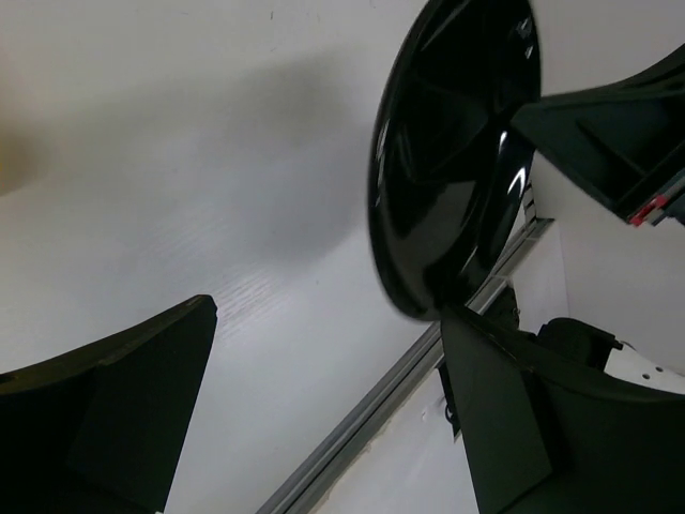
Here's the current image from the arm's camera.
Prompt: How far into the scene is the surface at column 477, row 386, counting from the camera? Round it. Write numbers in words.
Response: eleven centimetres

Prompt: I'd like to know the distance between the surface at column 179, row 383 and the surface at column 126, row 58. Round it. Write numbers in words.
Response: twenty-one centimetres

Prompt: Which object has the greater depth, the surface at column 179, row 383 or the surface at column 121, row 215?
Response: the surface at column 121, row 215

